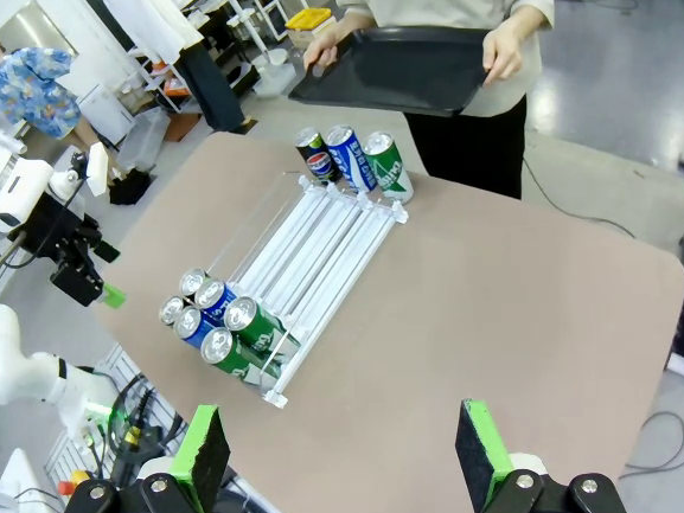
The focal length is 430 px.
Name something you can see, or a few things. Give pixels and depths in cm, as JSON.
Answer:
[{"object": "black tray", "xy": [397, 70], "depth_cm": 76.4}, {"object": "person", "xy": [440, 2], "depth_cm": 70.0}, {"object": "green can", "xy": [384, 166], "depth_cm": 67.5}, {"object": "blue can", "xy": [350, 155], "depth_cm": 71.9}, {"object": "black can", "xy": [317, 160], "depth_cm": 78.9}]

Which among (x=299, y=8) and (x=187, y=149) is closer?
(x=187, y=149)

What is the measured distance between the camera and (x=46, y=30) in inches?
117.49

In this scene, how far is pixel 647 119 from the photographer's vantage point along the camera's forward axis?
1655 millimetres

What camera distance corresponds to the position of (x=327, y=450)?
0.560m

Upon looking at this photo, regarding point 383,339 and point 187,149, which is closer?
point 383,339

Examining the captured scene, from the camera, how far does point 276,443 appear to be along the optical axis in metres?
0.595

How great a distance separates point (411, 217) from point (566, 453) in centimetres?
44.5

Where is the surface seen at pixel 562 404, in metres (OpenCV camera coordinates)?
(0.277, 0.184, 0.472)

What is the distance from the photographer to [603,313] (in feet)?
1.670

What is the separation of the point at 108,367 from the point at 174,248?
0.418m

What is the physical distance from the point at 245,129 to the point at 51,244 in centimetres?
258.5

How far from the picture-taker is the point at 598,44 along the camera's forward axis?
6.740 ft

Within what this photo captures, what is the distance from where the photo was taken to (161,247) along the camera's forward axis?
97.5 centimetres

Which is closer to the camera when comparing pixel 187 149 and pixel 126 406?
pixel 126 406

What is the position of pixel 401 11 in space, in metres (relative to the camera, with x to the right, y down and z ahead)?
(0.116, -0.492, 0.765)

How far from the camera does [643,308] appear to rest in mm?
487

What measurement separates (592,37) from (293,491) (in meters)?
2.806
